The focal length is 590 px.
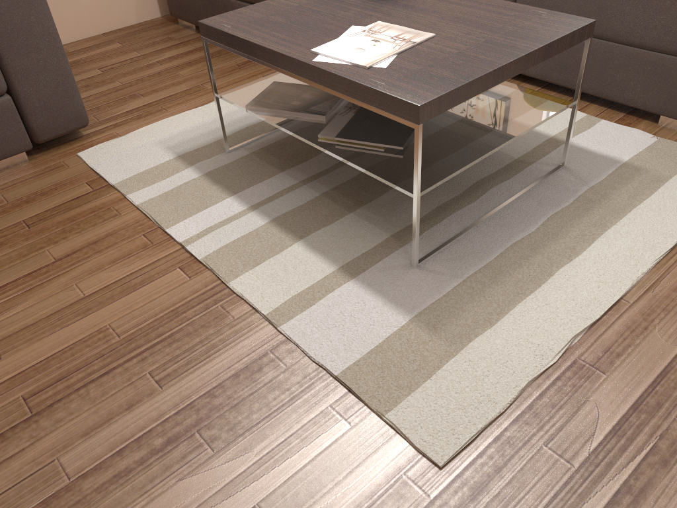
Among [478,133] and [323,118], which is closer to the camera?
[478,133]

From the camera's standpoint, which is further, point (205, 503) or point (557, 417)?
point (557, 417)

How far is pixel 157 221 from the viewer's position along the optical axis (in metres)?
2.15

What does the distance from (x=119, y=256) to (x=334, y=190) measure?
31.9 inches

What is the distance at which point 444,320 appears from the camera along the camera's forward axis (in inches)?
66.0

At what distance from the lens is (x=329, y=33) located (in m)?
1.99

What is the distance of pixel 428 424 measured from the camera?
4.62ft

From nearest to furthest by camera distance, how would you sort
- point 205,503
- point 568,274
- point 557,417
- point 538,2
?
point 205,503, point 557,417, point 568,274, point 538,2

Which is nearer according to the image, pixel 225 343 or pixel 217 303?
pixel 225 343

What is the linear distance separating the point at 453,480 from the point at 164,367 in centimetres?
82

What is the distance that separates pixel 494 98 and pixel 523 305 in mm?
869

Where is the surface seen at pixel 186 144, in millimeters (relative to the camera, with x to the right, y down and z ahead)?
(-675, -486, 2607)

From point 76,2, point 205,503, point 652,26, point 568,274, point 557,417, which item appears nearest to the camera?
point 205,503

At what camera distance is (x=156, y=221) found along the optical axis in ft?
7.08

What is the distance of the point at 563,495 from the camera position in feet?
4.14

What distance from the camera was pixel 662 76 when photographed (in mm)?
2370

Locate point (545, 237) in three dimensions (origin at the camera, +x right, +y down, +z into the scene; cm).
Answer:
(69, -6, 195)

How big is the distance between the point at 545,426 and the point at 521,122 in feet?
3.54

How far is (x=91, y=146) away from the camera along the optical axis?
8.76ft

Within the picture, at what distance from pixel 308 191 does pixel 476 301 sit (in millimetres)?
831

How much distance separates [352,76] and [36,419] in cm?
125

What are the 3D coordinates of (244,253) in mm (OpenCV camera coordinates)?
(-316, -1, 1968)

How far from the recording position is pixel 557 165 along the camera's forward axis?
7.47 feet
